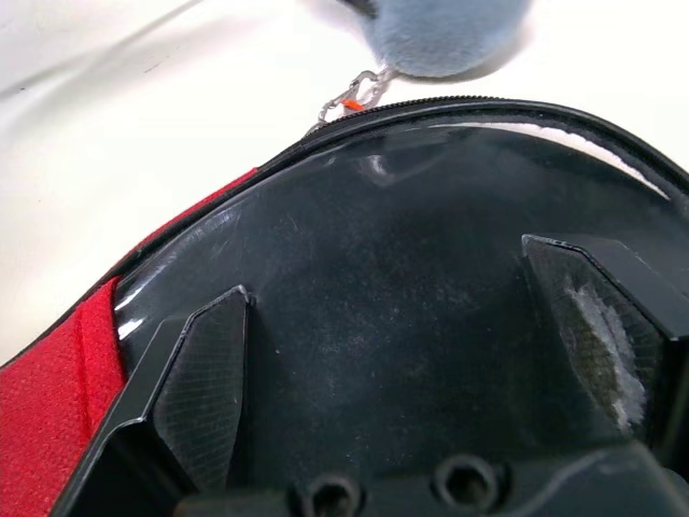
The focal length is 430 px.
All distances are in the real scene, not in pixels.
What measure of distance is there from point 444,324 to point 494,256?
2.2cm

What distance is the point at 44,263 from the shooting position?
0.434 ft

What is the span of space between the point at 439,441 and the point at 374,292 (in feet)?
0.119

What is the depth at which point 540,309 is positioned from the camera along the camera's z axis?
95 millimetres

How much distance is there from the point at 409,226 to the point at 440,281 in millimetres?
17

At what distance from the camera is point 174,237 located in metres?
0.120

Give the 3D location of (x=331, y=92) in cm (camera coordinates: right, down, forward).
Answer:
(-0.3, -6.5, 16.5)

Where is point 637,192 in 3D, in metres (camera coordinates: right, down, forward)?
(0.074, -0.016, 0.104)

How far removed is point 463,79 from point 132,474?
0.159 m

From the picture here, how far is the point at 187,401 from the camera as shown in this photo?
7.1 cm

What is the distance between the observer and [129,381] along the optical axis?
0.068 meters

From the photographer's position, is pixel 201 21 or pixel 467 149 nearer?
pixel 467 149

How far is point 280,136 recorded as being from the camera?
0.157 meters

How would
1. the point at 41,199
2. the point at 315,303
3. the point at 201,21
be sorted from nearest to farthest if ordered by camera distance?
the point at 315,303 → the point at 41,199 → the point at 201,21

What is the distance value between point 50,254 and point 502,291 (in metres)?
0.135

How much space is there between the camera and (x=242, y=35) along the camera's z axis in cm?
18.8

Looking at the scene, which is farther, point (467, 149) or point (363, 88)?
point (363, 88)

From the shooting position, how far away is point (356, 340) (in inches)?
3.92

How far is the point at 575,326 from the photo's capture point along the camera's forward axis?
0.265 feet

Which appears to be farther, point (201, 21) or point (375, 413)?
point (201, 21)

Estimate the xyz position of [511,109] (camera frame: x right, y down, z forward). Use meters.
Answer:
(0.049, -0.043, 0.120)

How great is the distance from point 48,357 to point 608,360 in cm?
11.5

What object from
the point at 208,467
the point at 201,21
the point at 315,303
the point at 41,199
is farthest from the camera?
the point at 201,21
